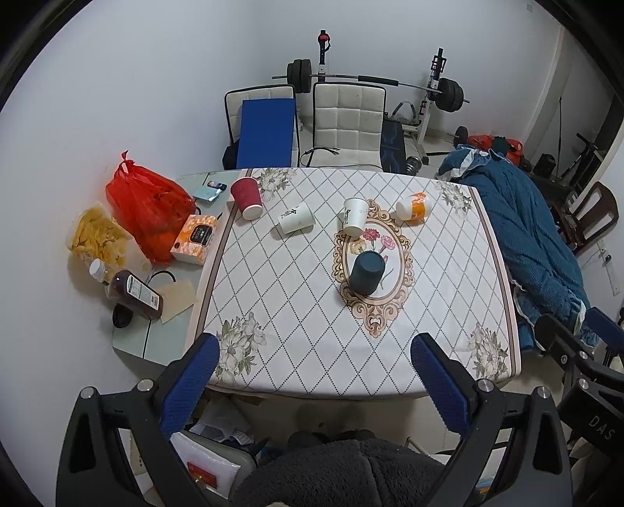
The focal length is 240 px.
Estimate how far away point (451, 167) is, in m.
1.527
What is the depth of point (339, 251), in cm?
62.2
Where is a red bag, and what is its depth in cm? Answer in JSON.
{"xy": [152, 206], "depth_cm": 54.0}
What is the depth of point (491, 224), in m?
1.185
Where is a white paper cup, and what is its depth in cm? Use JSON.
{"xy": [356, 206], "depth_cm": 61.2}
